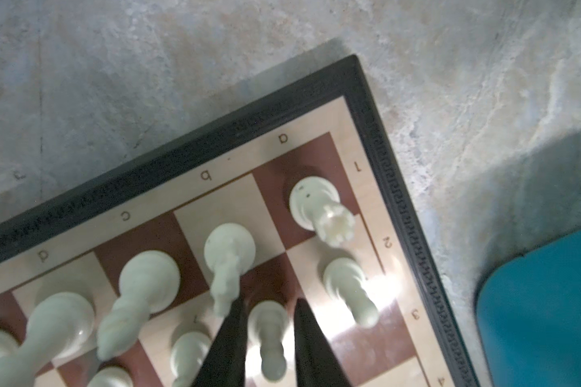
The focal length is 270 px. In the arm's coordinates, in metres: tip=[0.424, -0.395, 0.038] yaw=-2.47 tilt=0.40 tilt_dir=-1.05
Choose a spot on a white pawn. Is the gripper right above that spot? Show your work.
White pawn: at (266, 328)
Where the gripper would land: (265, 296)
Gap right in the picture ≈ 0.000 m
Gap up in the picture ≈ -0.008 m
Picture right, in the arm's axes = (cos(yaw), sin(yaw)) = (cos(-2.47), sin(-2.47)) = (-0.783, -0.622)
Picture up, in the arm's axes = (-sin(yaw), cos(yaw)) = (0.622, -0.783)
Move = gap right × picture right + gap up × picture up = 0.000 × (-0.783, -0.622) + (-0.008) × (0.622, -0.783) = (-0.005, 0.006) m
Goal = tip + move = (0.424, -0.395) + (-0.005, 0.006) = (0.419, -0.389) m
Length of the move = √((-0.005)² + 0.006²) = 0.008 m
Lined up (within 0.02 m)? 0.008 < 0.02, so yes
